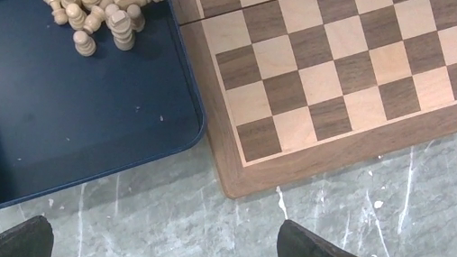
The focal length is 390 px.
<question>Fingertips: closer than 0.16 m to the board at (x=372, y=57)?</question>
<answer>no</answer>
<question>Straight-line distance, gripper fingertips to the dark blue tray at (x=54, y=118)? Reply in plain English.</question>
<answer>The straight-line distance between the gripper tips and the dark blue tray at (x=54, y=118) is 21.3 cm.</answer>
